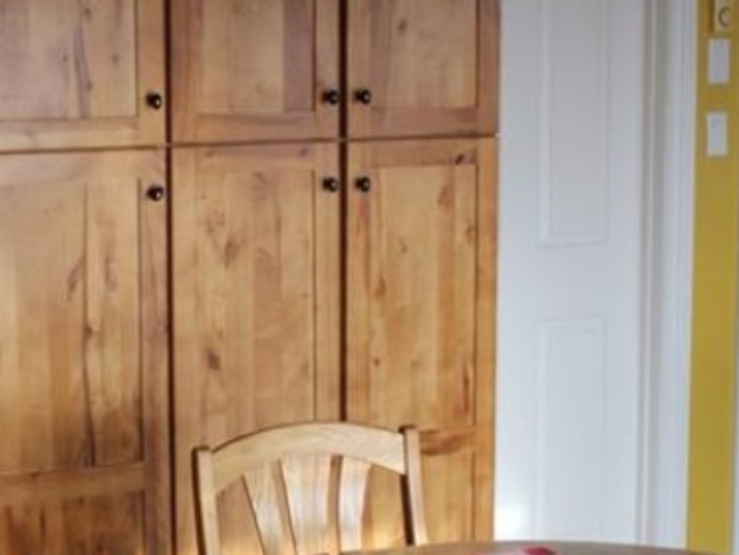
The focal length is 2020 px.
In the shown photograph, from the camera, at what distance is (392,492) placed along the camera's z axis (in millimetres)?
3952

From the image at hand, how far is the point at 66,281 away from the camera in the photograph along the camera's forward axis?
3.59 m

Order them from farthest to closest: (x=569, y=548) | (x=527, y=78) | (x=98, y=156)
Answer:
(x=527, y=78) > (x=98, y=156) > (x=569, y=548)

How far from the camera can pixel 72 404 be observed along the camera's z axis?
11.9ft

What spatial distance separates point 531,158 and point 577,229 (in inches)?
8.7

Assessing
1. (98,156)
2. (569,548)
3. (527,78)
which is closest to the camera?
(569,548)

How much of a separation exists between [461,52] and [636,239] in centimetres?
114

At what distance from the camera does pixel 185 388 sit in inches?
146

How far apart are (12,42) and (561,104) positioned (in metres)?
1.68

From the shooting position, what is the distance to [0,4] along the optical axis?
3.48 metres

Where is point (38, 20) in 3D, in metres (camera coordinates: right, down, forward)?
(-0.58, -0.45, 3.52)

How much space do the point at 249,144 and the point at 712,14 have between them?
5.33 ft

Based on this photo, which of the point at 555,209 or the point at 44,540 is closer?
the point at 44,540

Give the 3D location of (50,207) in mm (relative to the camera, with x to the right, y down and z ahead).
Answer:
(-565, -124, 3560)

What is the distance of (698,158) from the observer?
494cm

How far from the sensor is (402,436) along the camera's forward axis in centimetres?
322

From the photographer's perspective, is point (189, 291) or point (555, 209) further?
point (555, 209)

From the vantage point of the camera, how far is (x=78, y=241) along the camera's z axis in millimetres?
3593

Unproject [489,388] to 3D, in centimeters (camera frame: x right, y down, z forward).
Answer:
(24, 22, 404)

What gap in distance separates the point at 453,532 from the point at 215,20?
1129mm

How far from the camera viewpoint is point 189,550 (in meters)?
3.77

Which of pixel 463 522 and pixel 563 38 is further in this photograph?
pixel 563 38

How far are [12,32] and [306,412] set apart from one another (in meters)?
0.92
